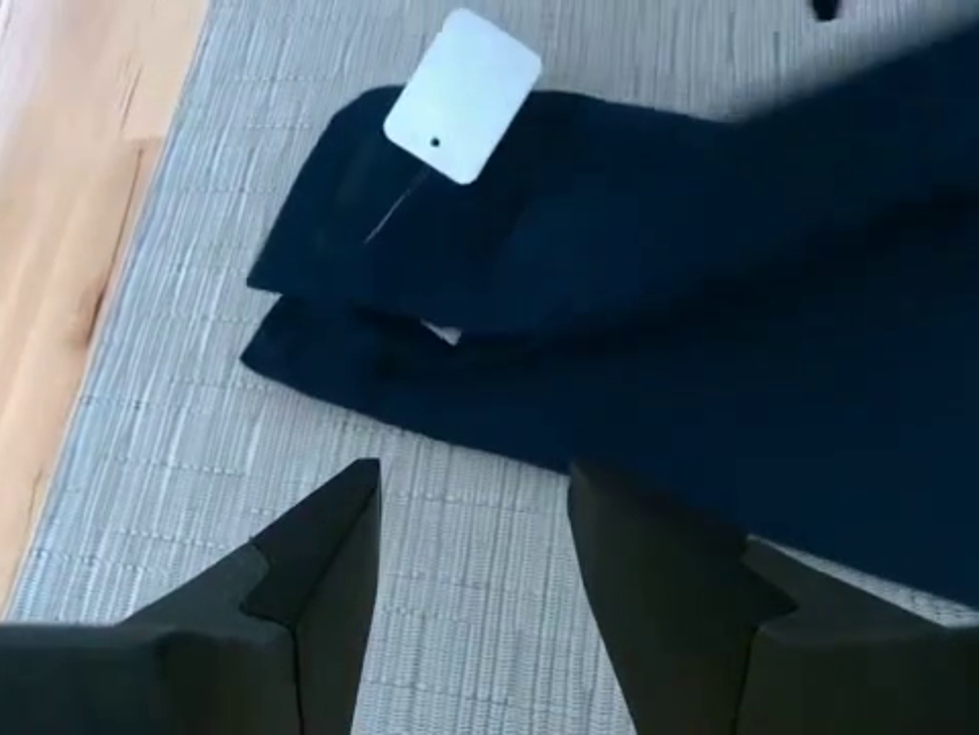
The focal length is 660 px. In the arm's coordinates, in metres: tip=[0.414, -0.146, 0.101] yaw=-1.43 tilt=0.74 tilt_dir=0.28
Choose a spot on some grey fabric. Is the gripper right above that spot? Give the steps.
Grey fabric: at (202, 448)
Spot straight below the gripper: (492, 558)
Gap right in the image ≈ -0.098 m
Gap up in the image ≈ 0.039 m
Image right, in the arm's axes = (cos(yaw), sin(yaw)) = (cos(-1.43), sin(-1.43)) = (0.140, -0.990)
Image up, in the arm's axes = (-sin(yaw), cos(yaw)) = (0.990, 0.140)
Move = gap right * image right + gap up * image up = -0.098 * (0.140, -0.990) + 0.039 * (0.990, 0.140) = (0.025, 0.102) m
Goal = tip + move = (0.414, -0.146) + (0.025, 0.102) = (0.439, -0.044) m
Distance to move = sqrt(0.025^2 + 0.102^2) = 0.105 m
Lined up (within 0.02 m)? 0.105 >= 0.02, so no
